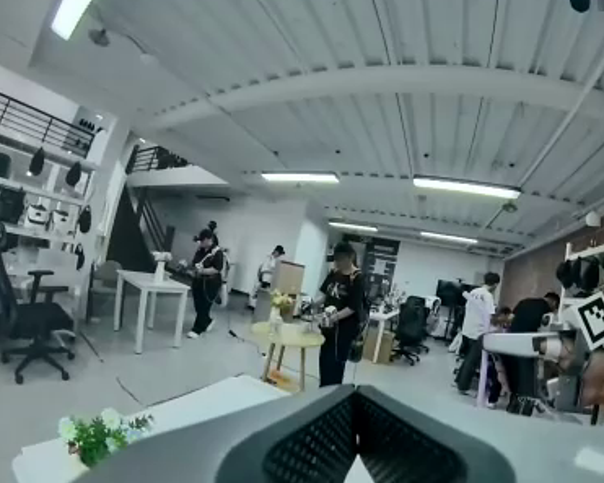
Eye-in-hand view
Question: Depth difference? point x=487, y=187 vs. point x=541, y=345. Answer in metres. Reply in plain English.
Answer: From the viewpoint, point x=487, y=187 is farther than point x=541, y=345 by approximately 1.92m.

